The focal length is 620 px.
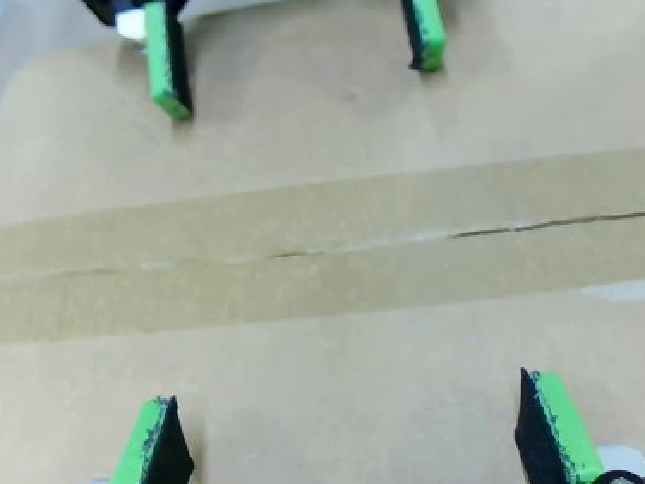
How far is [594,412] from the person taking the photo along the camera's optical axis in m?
0.143

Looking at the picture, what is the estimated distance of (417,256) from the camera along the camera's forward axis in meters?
0.177

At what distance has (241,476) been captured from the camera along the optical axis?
0.151m

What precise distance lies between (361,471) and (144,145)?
5.42 inches

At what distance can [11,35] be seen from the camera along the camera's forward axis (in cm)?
46.9

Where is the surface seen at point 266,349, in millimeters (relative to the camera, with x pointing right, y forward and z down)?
(-15, 169, 29)

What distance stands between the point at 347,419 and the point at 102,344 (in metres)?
0.078

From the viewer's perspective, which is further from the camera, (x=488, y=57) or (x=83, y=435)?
(x=488, y=57)

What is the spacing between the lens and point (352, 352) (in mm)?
164

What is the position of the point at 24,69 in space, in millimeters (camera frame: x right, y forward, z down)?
(-138, 262, -81)

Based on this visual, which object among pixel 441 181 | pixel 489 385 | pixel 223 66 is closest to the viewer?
pixel 489 385

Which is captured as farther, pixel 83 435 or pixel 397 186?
pixel 397 186

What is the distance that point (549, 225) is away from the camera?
6.90 inches

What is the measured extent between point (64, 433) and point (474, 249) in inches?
5.10

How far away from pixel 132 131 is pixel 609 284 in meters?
0.171

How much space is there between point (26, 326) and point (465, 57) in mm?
177

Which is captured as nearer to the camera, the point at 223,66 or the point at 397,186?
the point at 397,186

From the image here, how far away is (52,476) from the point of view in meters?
0.157

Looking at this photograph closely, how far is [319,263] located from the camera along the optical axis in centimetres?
18.1

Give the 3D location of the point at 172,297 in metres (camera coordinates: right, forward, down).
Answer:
(-0.045, 0.183, 0.017)

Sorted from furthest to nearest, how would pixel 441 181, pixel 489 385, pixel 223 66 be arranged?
pixel 223 66 > pixel 441 181 > pixel 489 385

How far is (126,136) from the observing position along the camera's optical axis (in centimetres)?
22.3

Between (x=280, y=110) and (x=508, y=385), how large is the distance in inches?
4.79
